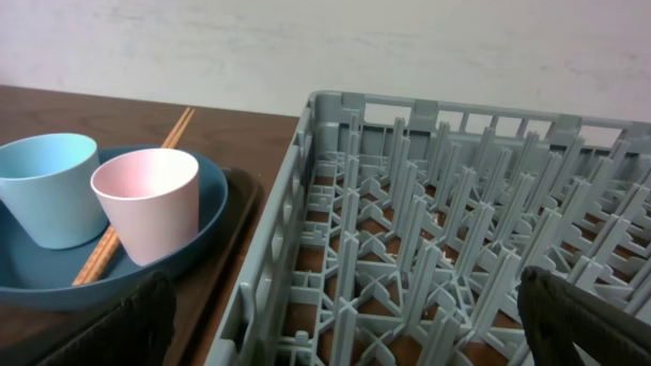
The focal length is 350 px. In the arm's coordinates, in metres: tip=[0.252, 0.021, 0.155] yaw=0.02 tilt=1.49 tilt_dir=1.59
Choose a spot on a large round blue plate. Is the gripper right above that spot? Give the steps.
Large round blue plate: pixel (39, 270)
Where the gripper would land: below the picture
Gap right in the picture ≈ -0.243 m
Gap up in the picture ≈ 0.141 m
Picture right, in the arm's axes = (cos(yaw), sin(yaw)) = (cos(0.02), sin(0.02)) = (1.000, 0.020)
Picture up, in the arm's axes = (-sin(yaw), cos(yaw)) = (-0.020, 1.000)
Move = gap right · picture right + gap up · picture up = -0.243 · (1.000, 0.020) + 0.141 · (-0.020, 1.000) = (-0.246, 0.136) m
Target = tip + move = (0.252, 0.021) + (-0.246, 0.136) = (0.006, 0.157) m
Distance to move = √((-0.246)² + 0.136²) = 0.281 m
Lined up (within 0.02 m)? 0.281 ≥ 0.02, so no
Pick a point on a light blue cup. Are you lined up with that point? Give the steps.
Light blue cup: pixel (48, 162)
Where the gripper would land: below the picture
Gap right in the picture ≈ -0.254 m
Gap up in the picture ≈ 0.200 m
Picture right, in the arm's axes = (cos(yaw), sin(yaw)) = (cos(0.02), sin(0.02)) = (1.000, 0.020)
Picture up, in the arm's axes = (-sin(yaw), cos(yaw)) = (-0.020, 1.000)
Move = gap right · picture right + gap up · picture up = -0.254 · (1.000, 0.020) + 0.200 · (-0.020, 1.000) = (-0.258, 0.195) m
Target = tip + move = (0.252, 0.021) + (-0.258, 0.195) = (-0.006, 0.216) m
Distance to move = √((-0.258)² + 0.195²) = 0.323 m
Lined up (within 0.02 m)? 0.323 ≥ 0.02, so no
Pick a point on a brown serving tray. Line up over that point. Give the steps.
Brown serving tray: pixel (25, 322)
Where the gripper would land: below the picture
Gap right in the picture ≈ -0.220 m
Gap up in the picture ≈ 0.096 m
Picture right, in the arm's axes = (cos(yaw), sin(yaw)) = (cos(0.02), sin(0.02)) = (1.000, 0.020)
Picture up, in the arm's axes = (-sin(yaw), cos(yaw)) = (-0.020, 1.000)
Move = gap right · picture right + gap up · picture up = -0.220 · (1.000, 0.020) + 0.096 · (-0.020, 1.000) = (-0.222, 0.092) m
Target = tip + move = (0.252, 0.021) + (-0.222, 0.092) = (0.030, 0.113) m
Distance to move = √((-0.222)² + 0.092²) = 0.240 m
Lined up to begin with (within 0.02 m)? 0.240 ≥ 0.02, so no
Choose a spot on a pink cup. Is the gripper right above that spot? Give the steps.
Pink cup: pixel (145, 183)
Where the gripper would land: below the picture
Gap right in the picture ≈ -0.166 m
Gap up in the picture ≈ 0.192 m
Picture right, in the arm's axes = (cos(yaw), sin(yaw)) = (cos(0.02), sin(0.02)) = (1.000, 0.020)
Picture up, in the arm's axes = (-sin(yaw), cos(yaw)) = (-0.020, 1.000)
Move = gap right · picture right + gap up · picture up = -0.166 · (1.000, 0.020) + 0.192 · (-0.020, 1.000) = (-0.170, 0.189) m
Target = tip + move = (0.252, 0.021) + (-0.170, 0.189) = (0.082, 0.210) m
Distance to move = √((-0.170)² + 0.189²) = 0.254 m
Lined up (within 0.02 m)? 0.254 ≥ 0.02, so no
